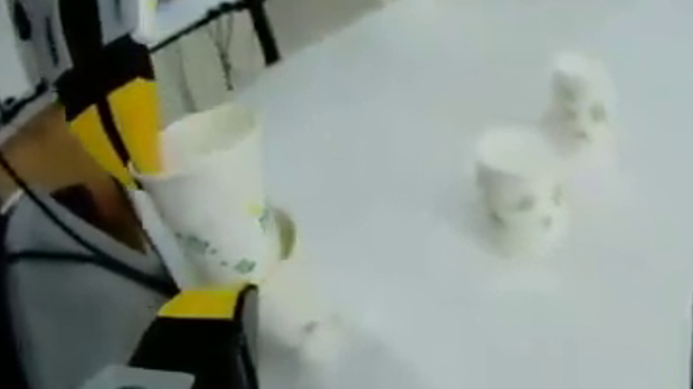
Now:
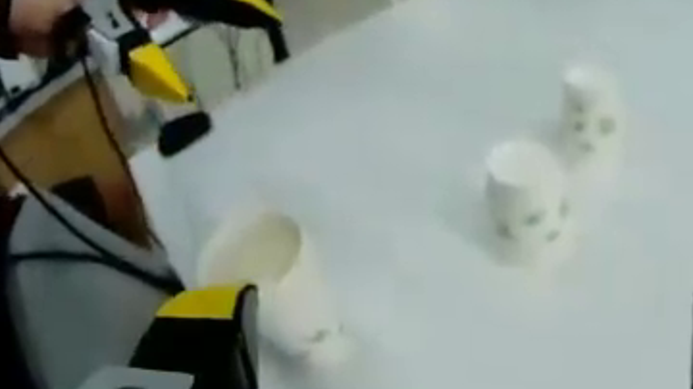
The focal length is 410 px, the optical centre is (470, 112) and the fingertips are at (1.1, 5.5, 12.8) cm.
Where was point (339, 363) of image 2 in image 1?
[332, 355]
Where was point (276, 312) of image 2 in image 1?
[270, 307]
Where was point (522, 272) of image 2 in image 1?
[516, 262]
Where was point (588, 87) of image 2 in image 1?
[578, 75]
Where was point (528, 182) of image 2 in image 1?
[520, 170]
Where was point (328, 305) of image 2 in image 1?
[320, 298]
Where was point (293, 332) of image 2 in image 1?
[285, 324]
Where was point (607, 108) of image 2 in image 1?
[598, 96]
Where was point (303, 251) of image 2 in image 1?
[296, 246]
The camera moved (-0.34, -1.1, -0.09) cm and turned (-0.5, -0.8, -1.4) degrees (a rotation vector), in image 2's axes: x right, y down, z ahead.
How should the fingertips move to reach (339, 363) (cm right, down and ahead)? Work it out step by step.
In image 1: (332, 355)
Lens distortion: too large to triangulate
Depth by eye ~ 23.4 cm
Right of the camera ~ -9.0 cm
Down from the camera ~ 17.3 cm
Offset = (right, down, depth) - fingertips = (-9.0, 17.3, 23.4) - (1.1, 5.5, 12.8) = (-10.1, 11.8, 10.6) cm
Between the fingers? no
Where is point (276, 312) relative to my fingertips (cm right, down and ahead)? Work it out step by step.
In image 1: (270, 307)
Lens distortion: too large to triangulate
Depth by eye ~ 18.7 cm
Right of the camera ~ -10.7 cm
Down from the camera ~ 11.0 cm
Offset = (right, down, depth) - fingertips = (-10.7, 11.0, 18.7) - (1.1, 5.5, 12.8) = (-11.8, 5.5, 5.9) cm
Between the fingers? no
